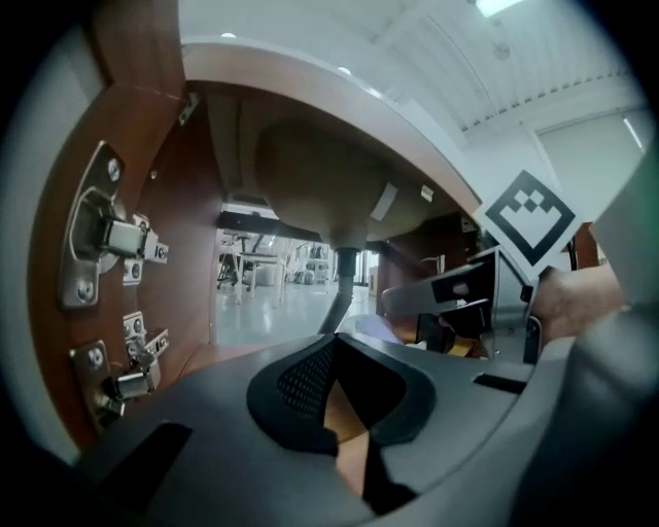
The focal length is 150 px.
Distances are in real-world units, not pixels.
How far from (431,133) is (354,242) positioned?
3.549m

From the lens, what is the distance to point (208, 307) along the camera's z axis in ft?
0.991

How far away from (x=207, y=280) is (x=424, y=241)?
60.6 cm

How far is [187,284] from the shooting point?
192 millimetres

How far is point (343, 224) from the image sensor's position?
0.894ft

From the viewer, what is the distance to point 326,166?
189 mm

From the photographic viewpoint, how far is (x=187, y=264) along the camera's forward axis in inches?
7.53

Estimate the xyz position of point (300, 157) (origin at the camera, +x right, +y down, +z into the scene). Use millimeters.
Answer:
(-43, -139, 185)

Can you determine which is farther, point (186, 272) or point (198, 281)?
point (198, 281)

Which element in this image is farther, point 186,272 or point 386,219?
point 386,219

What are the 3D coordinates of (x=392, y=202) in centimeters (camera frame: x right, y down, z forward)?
(10.2, -9.9, 24.2)

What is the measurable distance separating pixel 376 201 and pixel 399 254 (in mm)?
355

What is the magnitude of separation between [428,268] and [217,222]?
0.606m

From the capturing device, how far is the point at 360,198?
0.745 feet

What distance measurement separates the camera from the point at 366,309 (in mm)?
1391

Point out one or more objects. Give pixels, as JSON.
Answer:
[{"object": "hinges", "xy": [108, 242]}]

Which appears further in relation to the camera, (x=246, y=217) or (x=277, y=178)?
(x=246, y=217)

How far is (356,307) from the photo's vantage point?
149.0 centimetres
